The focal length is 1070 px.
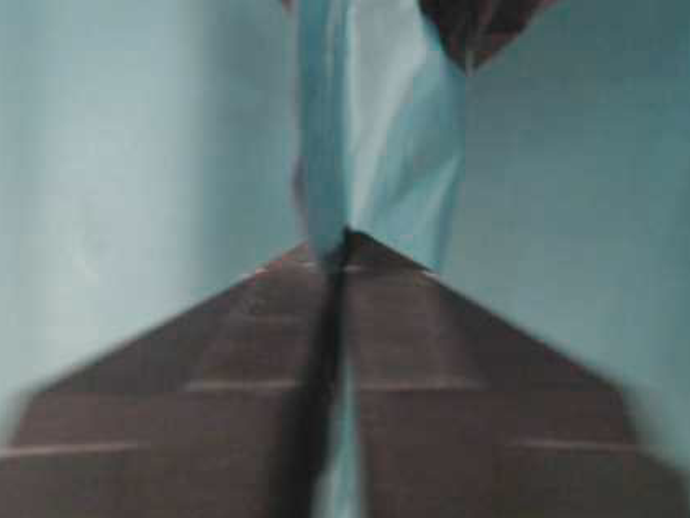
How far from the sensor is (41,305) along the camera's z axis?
1.047ft

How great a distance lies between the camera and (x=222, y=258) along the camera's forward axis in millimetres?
311

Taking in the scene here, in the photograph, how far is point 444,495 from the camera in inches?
3.11

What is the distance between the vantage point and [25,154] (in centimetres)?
29.5

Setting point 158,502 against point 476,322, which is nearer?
point 158,502

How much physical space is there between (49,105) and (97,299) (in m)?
0.062

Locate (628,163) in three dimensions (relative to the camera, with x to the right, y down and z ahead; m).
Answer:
(0.079, -0.027, 0.295)

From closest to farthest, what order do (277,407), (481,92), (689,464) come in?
(277,407), (481,92), (689,464)

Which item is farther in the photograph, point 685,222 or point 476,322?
point 685,222

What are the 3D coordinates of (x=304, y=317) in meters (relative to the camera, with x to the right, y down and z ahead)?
(-0.004, 0.006, 0.115)

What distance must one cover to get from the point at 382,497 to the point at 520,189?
0.226 meters

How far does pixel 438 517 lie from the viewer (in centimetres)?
7.9

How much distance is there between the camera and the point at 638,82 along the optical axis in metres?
0.284

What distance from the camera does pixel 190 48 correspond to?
0.280m

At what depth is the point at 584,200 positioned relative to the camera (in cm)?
30.0

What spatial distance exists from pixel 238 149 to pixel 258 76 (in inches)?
0.88

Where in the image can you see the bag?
(377,128)
